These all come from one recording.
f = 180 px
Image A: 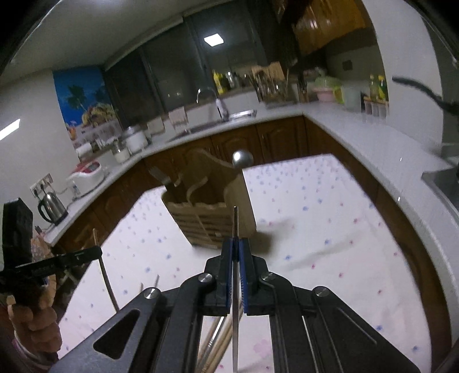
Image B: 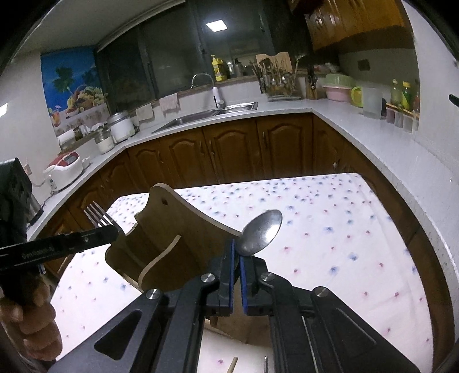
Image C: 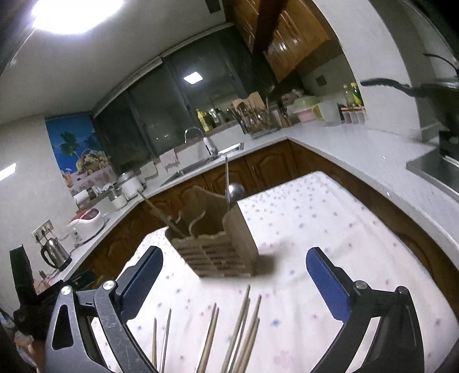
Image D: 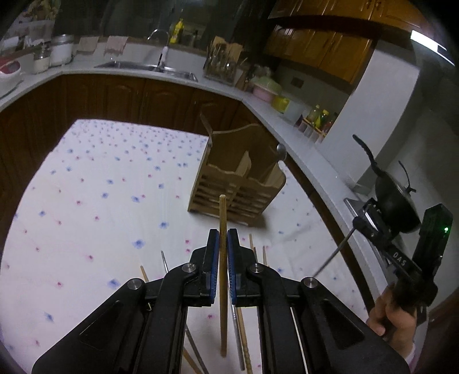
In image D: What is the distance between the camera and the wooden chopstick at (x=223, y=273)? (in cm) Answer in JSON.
{"answer_cm": 11.2}
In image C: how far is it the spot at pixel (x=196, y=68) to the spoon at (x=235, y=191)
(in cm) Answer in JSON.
{"answer_cm": 201.9}
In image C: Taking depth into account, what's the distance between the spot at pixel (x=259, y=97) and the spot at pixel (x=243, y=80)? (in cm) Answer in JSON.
{"answer_cm": 38.2}
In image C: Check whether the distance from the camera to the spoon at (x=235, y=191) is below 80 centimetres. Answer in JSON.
{"answer": true}
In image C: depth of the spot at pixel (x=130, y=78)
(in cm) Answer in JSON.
{"answer_cm": 160.3}
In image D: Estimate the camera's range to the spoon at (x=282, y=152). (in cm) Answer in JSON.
{"answer_cm": 33.6}
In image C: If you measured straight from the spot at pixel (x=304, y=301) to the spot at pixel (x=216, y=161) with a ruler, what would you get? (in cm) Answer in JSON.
{"answer_cm": 122.2}
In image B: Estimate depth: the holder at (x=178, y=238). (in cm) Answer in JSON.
{"answer_cm": 15.4}
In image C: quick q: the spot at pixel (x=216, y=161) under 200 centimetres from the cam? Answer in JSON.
{"answer": true}
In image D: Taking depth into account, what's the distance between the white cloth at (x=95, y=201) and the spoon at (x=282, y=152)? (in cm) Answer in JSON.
{"answer_cm": 37.5}
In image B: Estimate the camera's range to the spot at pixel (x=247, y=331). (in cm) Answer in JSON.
{"answer_cm": 16.3}
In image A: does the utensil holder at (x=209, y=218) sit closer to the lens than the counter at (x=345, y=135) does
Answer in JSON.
{"answer": true}
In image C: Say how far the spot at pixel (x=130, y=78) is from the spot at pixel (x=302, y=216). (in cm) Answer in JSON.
{"answer_cm": 247.8}
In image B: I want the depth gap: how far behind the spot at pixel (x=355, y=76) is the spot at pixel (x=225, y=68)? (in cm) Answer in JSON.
{"answer_cm": 35.9}
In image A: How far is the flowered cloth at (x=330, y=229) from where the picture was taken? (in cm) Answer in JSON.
{"answer_cm": 29.4}
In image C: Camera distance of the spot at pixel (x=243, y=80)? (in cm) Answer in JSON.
{"answer_cm": 164.9}
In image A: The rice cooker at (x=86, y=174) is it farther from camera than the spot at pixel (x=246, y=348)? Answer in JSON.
{"answer": true}
